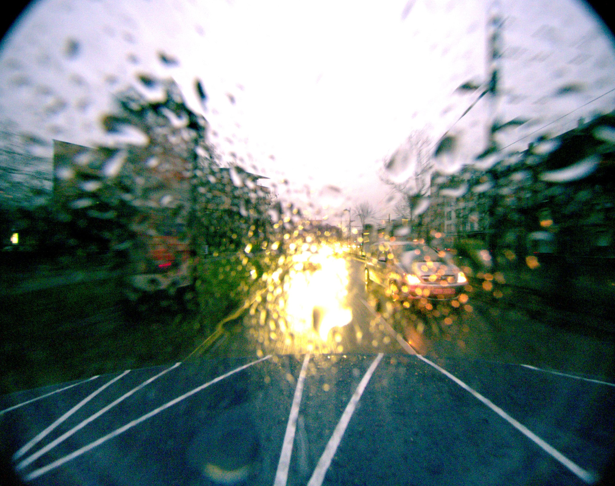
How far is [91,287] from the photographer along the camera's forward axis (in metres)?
6.99

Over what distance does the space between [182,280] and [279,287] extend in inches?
178

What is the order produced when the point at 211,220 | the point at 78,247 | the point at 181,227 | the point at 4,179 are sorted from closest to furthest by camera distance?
the point at 181,227
the point at 4,179
the point at 78,247
the point at 211,220

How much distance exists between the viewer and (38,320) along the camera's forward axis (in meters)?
4.18

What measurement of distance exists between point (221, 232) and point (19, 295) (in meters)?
31.8

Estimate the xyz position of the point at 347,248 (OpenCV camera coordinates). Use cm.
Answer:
(574, 47, 3191)

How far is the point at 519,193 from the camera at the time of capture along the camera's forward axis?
128 ft

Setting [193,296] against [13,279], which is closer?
[193,296]

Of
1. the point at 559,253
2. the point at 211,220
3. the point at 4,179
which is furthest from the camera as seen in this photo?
the point at 211,220

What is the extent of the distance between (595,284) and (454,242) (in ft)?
205

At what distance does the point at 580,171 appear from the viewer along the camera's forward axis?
15.3 ft

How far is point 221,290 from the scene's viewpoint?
713 cm

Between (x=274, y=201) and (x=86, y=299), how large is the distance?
19.0 metres

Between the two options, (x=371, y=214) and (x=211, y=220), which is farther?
(x=211, y=220)

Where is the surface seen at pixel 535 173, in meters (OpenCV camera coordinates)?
(38.02, -11.98, 36.16)

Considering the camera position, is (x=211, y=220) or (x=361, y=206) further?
(x=211, y=220)

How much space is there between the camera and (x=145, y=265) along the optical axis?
1389 centimetres

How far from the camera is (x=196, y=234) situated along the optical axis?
184 inches

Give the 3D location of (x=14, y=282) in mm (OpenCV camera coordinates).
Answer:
(-10414, 1329, 7653)

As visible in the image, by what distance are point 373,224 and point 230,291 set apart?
44.0 metres

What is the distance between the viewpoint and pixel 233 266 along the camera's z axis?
1368 cm

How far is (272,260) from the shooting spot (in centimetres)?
2038

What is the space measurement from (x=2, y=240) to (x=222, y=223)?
2386 cm
